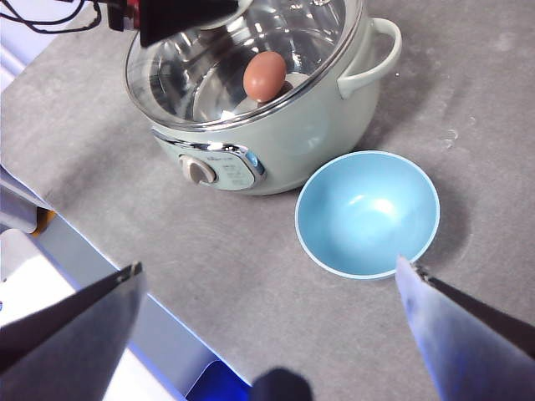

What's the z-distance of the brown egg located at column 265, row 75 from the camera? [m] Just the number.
0.39
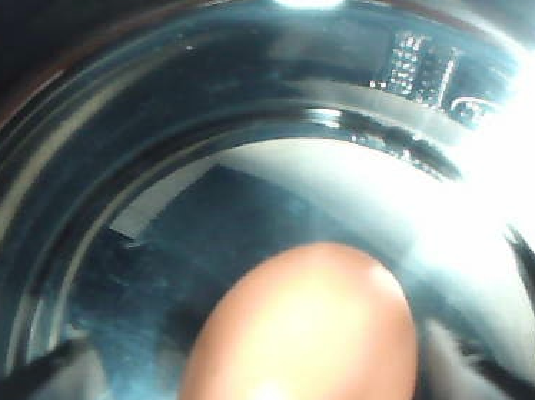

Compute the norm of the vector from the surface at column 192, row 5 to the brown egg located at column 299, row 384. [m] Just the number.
0.08
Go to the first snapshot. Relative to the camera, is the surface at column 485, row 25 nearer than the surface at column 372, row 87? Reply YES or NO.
NO
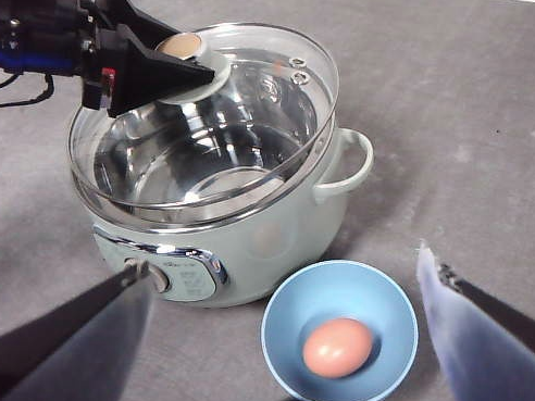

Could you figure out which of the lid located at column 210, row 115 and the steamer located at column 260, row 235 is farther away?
lid
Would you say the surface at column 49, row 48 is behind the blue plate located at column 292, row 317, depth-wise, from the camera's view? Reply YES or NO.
NO
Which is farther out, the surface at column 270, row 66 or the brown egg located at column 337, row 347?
surface at column 270, row 66
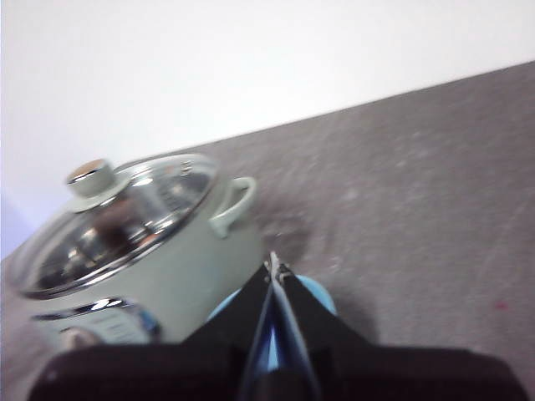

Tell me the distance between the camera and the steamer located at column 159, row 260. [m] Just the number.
0.32
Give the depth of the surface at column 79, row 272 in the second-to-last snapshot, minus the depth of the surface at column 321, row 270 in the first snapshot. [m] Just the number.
0.16
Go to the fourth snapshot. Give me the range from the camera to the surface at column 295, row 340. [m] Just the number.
0.09
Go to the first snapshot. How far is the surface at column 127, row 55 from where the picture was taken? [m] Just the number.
0.40
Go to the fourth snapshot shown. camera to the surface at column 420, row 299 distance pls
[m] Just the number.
0.34
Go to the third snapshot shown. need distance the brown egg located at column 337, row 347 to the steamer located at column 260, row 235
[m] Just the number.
0.11
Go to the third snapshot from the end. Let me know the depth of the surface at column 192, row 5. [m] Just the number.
0.14
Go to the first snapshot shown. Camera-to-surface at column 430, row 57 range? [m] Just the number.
0.44
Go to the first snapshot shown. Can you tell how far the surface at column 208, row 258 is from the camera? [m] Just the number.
0.41
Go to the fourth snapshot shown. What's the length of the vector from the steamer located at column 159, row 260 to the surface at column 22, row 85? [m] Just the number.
0.99
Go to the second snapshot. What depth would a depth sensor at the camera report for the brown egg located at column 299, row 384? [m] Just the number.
0.11
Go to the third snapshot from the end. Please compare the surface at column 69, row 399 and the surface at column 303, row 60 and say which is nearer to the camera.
surface at column 69, row 399
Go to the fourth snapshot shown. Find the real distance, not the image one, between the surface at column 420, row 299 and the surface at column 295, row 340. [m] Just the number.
0.29
